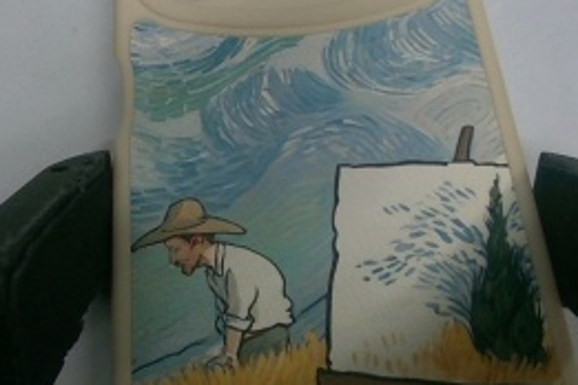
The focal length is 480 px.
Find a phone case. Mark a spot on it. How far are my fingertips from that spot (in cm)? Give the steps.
Where the fingertips would meet: at (320, 178), depth ≈ 11.4 cm
Phone case: at (333, 277), depth ≈ 7.8 cm
Forward = object depth - fingertip depth = 7.8 - 11.4 = -3.6 cm
Right of the fingertips ≈ -0.1 cm
Down from the fingertips ≈ 1.4 cm
Distance = √(forward² + right² + down²) = √((-3.6)² + (-0.1)² + 1.4²) = 3.9 cm
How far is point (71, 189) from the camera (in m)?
0.078
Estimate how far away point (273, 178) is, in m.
0.085
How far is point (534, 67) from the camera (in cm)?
11.6
